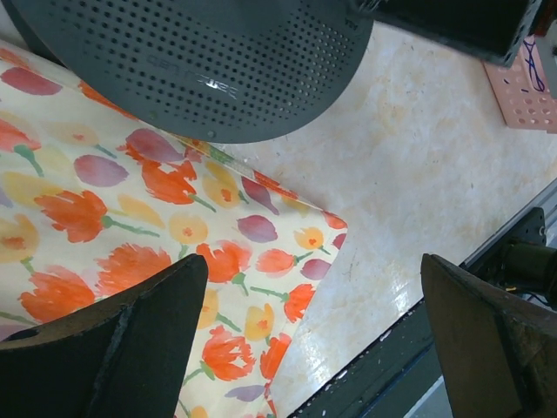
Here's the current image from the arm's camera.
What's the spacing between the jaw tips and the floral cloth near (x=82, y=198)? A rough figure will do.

Straight-line range from the fingertips to the floral cloth near (x=82, y=198): 6 in.

